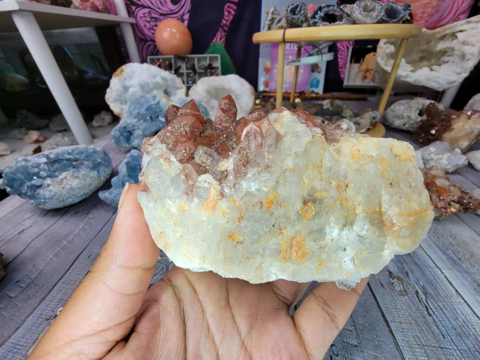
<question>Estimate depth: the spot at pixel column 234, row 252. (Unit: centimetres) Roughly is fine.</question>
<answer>22 centimeters</answer>
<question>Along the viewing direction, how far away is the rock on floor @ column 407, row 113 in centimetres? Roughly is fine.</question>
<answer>56 centimeters</answer>
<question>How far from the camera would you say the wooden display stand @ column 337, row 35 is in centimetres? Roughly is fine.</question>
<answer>40 centimeters</answer>
